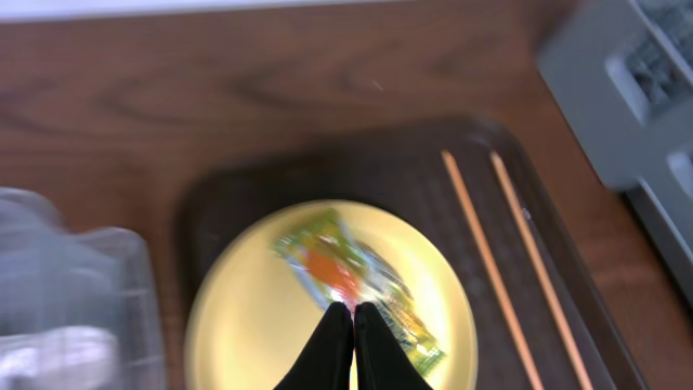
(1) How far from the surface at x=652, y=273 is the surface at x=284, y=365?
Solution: They're about 318 millimetres apart.
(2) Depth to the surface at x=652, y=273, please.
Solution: Roughly 303 millimetres.
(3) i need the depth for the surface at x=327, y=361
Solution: 64 millimetres, roughly.
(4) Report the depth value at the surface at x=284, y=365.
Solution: It's about 235 millimetres away.
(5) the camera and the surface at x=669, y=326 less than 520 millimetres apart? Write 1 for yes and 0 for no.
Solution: 1
